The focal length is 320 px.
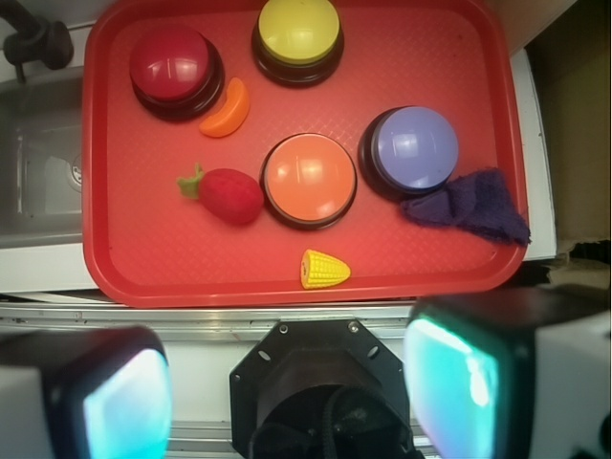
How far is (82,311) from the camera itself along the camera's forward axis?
28.4 centimetres

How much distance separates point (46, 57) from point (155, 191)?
17.9 cm

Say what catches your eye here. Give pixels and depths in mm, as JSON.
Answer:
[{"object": "orange crescent toy", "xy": [227, 111], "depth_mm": 273}, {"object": "orange dome button", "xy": [309, 179], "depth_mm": 257}, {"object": "toy corn", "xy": [324, 270], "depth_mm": 266}, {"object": "red tray", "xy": [124, 268], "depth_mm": 287}, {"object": "purple cloth", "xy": [469, 206], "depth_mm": 265}, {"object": "glossy red button", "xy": [171, 60], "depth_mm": 256}]

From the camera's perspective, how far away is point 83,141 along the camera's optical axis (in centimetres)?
27.5

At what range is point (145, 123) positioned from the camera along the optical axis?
29.0 cm

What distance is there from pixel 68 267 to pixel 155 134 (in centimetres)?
15.2

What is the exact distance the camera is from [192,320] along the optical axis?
27.8 cm

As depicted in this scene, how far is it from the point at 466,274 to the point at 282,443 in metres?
0.207

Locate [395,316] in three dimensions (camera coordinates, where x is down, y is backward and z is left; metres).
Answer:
(0.071, -0.273, -0.091)

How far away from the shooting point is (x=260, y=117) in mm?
289

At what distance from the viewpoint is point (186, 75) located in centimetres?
25.9

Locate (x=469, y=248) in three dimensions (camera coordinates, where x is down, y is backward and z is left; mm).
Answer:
(13, -282, -162)

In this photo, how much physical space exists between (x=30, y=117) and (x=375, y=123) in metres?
0.349

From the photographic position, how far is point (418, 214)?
0.890 ft

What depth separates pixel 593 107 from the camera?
249 mm
